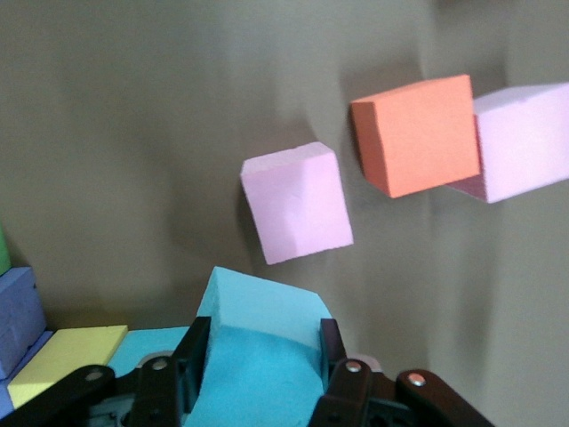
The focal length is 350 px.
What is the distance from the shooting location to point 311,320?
15.8 cm

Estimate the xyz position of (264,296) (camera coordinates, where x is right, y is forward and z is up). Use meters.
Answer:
(-0.011, 0.165, -0.038)

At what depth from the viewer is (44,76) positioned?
240 millimetres

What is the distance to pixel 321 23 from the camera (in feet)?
0.796

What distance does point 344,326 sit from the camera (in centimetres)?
31.7

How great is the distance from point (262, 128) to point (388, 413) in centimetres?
20.8

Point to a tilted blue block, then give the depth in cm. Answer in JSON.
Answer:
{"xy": [257, 342], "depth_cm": 13.2}

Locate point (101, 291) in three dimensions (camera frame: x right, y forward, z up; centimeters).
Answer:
(-15.7, 29.1, -6.3)

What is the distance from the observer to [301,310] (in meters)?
0.164

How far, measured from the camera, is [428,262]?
0.304 metres

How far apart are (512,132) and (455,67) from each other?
0.076 meters

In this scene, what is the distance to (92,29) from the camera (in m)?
0.234

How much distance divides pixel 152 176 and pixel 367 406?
226 mm

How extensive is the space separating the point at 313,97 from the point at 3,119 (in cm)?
22.5

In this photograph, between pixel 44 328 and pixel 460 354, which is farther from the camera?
pixel 460 354

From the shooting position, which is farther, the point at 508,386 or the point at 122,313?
the point at 508,386

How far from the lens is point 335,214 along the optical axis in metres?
0.223
